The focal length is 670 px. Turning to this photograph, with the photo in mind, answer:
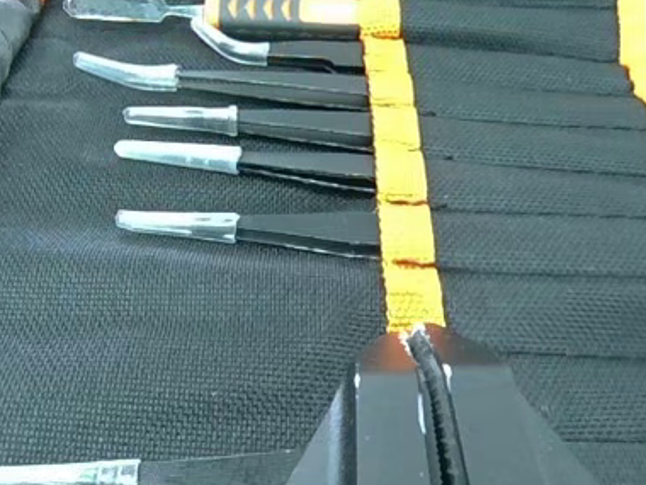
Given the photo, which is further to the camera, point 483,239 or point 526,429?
point 483,239

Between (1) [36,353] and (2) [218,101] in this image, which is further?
(2) [218,101]

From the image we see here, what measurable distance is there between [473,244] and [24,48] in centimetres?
11.8

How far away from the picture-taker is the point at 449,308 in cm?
11.7

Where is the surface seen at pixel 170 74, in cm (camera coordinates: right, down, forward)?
(-3.5, -3.8, 15.8)

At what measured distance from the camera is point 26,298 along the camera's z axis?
116 mm

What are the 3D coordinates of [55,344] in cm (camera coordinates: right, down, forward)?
(-4.4, 1.7, 11.1)

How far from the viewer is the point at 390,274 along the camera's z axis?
0.397 ft

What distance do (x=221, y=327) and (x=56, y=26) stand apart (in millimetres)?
103

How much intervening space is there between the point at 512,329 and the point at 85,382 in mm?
71

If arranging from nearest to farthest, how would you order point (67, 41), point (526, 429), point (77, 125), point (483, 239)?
point (526, 429) < point (483, 239) < point (77, 125) < point (67, 41)

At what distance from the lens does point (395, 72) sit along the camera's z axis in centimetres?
16.2

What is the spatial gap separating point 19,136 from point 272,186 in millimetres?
55

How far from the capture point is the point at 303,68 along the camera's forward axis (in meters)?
0.17

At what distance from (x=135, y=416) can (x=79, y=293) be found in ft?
0.09

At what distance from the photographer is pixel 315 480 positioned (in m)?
0.07

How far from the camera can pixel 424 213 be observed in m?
0.13

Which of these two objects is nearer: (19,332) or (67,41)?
(19,332)

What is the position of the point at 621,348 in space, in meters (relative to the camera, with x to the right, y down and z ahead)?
(0.052, 0.018, 0.113)

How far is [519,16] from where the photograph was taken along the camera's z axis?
180mm

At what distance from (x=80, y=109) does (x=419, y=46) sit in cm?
8.2

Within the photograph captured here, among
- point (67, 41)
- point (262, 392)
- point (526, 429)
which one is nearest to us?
point (526, 429)

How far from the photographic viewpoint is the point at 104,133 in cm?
14.7
